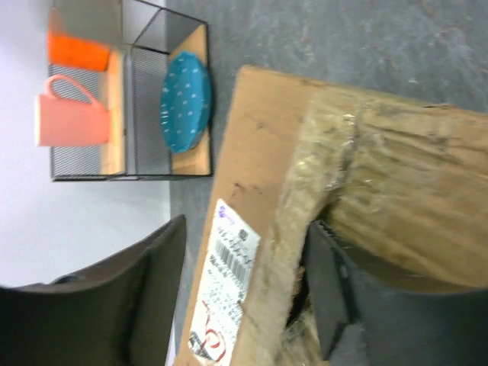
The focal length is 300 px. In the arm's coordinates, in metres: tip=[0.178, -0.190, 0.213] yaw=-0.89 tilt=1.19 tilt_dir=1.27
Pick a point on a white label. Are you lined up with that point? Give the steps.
White label: at (232, 242)
Spot straight below the gripper: (266, 219)
Offset right in the picture ≈ -0.032 m
Offset up in the picture ≈ -0.016 m
Picture right, in the arm's axes = (cos(yaw), sin(yaw)) = (cos(-0.89), sin(-0.89)) = (0.629, -0.777)
Picture up, in the arm's axes = (-sin(yaw), cos(yaw)) = (0.777, 0.629)
Move = offset right × picture right + offset up × picture up = -0.032 × (0.629, -0.777) + (-0.016) × (0.777, 0.629) = (-0.033, 0.015) m
Goal = tip + move = (0.178, -0.190) + (-0.033, 0.015) = (0.145, -0.175) m
Length of the move = √((-0.033)² + 0.015²) = 0.036 m
Lined up (within 0.02 m)? 0.036 ≥ 0.02, so no
